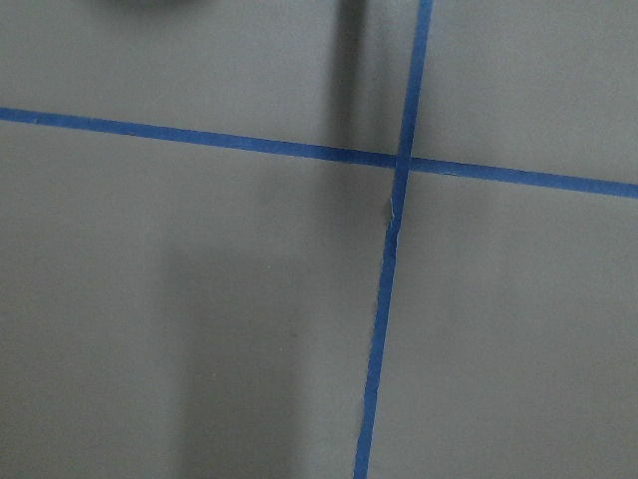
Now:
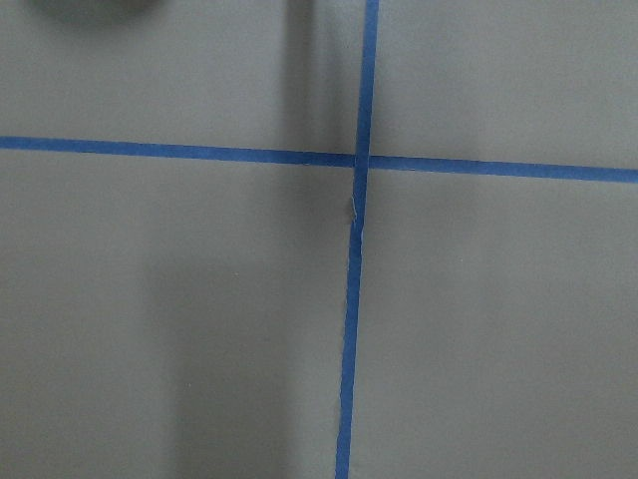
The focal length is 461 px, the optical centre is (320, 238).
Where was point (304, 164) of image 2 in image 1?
[345, 161]
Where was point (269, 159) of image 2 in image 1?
[310, 154]
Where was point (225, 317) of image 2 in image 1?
[255, 310]
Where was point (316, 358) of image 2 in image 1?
[343, 357]
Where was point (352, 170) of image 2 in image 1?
[392, 170]
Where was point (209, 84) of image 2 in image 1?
[255, 74]
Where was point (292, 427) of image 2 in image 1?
[314, 424]
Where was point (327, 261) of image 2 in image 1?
[361, 261]
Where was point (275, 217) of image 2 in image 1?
[312, 212]
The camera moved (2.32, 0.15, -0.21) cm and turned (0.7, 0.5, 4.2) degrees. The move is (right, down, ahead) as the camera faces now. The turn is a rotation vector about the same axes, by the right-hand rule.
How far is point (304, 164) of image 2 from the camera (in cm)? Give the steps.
Match in image 1: (345, 161)
Lens distortion: small
Without the rotation = (345, 161) rotated by (-0.7, -0.5, -4.2) degrees = (335, 165)
Shift in x = 335 − 304 = 31 px
Pixels from centre = 335 − 320 = 15 px
Depth = (focal length × move right − pixels from centre × move ahead) ÷ shift = (461 × 2.32 − 15 × (-0.21)) ÷ 31 = (1069.52 − (-3.15)) ÷ 31 = 1072.67 ÷ 31 = 34.6 cm
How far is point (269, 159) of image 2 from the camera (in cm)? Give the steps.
Match in image 1: (310, 154)
Lens distortion: small
Without the rotation = (310, 154) rotated by (-0.7, -0.5, -4.2) degrees = (300, 161)
Shift in x = 300 − 269 = 31 px
Pixels from centre = 300 − 320 = -20 px
Depth = (focal length × move right − pixels from centre × move ahead) ÷ shift = (461 × 2.32 − (-20) × (-0.21)) ÷ 31 = (1069.52 − 4.2) ÷ 31 = 1065.32 ÷ 31 = 34.4 cm
